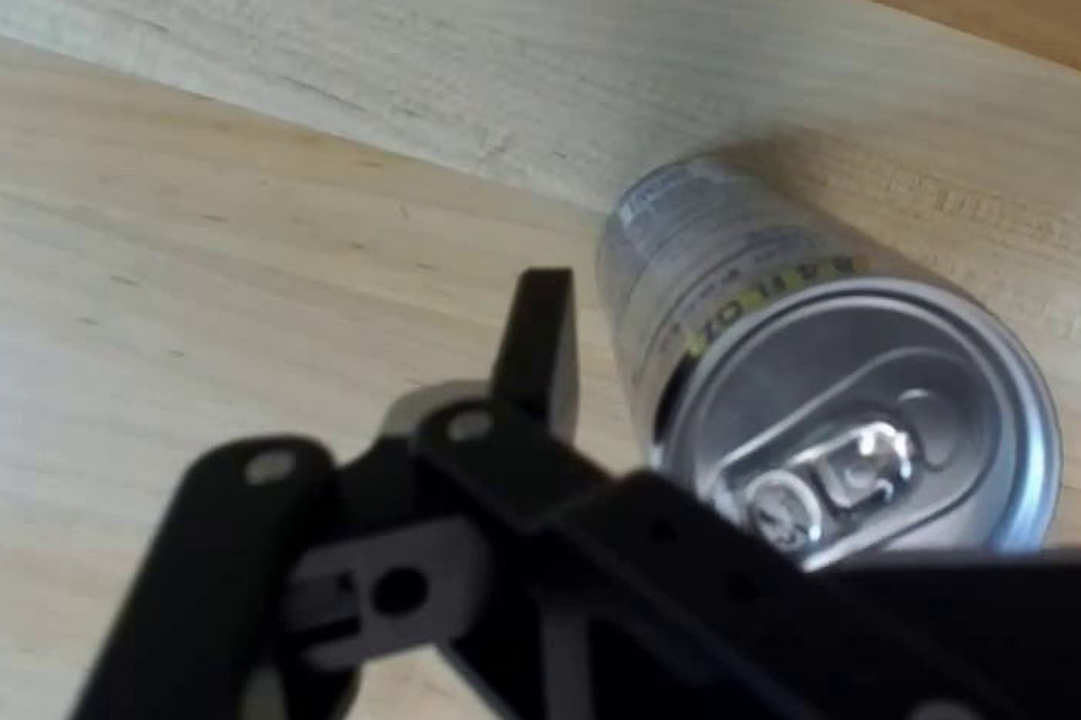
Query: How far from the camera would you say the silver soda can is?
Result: 15.9 centimeters.
